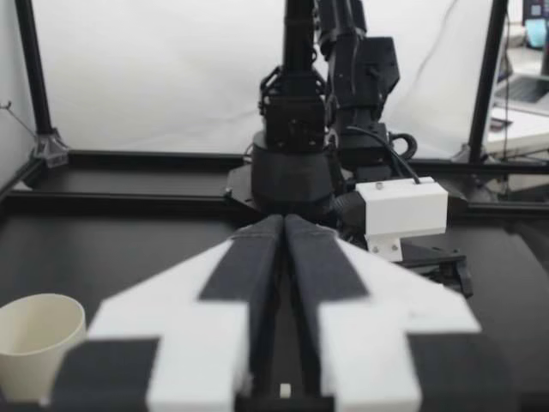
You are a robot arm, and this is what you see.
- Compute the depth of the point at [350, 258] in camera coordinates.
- 0.086m.
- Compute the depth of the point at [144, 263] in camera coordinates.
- 0.562m.
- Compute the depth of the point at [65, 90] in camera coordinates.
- 0.783m.
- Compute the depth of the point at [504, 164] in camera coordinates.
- 0.786m.
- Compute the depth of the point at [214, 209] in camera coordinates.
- 0.664m.
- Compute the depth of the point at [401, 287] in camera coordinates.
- 0.074m.
